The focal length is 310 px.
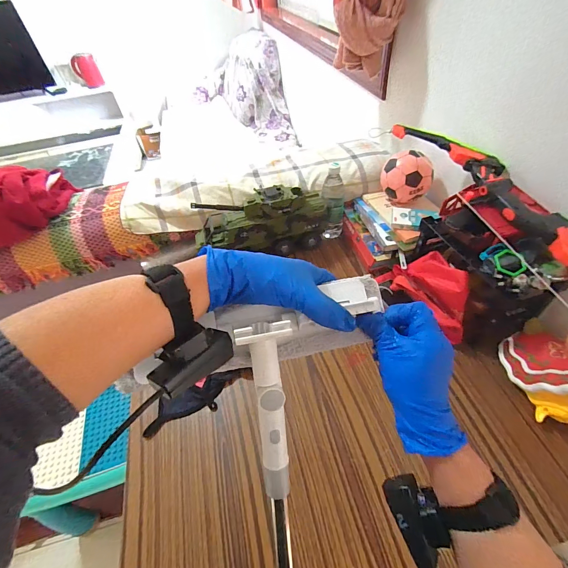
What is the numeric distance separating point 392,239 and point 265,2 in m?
2.391

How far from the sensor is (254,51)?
2.153m

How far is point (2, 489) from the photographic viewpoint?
151 millimetres

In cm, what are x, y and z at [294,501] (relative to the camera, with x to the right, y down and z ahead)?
(1.8, 36.8, 52.5)

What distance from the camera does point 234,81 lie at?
7.705 ft

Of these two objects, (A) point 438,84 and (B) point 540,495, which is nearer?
(B) point 540,495

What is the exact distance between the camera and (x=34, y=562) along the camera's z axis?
1030 mm

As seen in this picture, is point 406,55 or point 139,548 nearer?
point 139,548

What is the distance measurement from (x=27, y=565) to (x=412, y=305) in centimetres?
150.9

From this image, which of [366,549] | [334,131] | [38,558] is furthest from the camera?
[334,131]

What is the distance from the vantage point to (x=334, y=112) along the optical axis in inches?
82.77

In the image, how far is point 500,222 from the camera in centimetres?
58.3

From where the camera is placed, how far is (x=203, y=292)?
260 mm

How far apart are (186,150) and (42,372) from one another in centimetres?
236.0

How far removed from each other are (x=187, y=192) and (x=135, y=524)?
0.758 metres

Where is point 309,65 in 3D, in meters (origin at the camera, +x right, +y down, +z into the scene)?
(0.170, -1.455, 2.073)

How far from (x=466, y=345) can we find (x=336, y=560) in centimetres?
47.4

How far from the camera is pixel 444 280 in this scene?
64.9cm

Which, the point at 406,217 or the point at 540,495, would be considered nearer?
the point at 540,495

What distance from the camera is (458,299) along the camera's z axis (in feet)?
2.083

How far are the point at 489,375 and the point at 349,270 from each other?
1.305 feet

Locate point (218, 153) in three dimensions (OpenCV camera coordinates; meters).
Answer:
(-0.443, -0.884, 2.106)

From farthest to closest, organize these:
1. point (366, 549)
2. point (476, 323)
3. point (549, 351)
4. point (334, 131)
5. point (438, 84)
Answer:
point (334, 131)
point (438, 84)
point (476, 323)
point (549, 351)
point (366, 549)
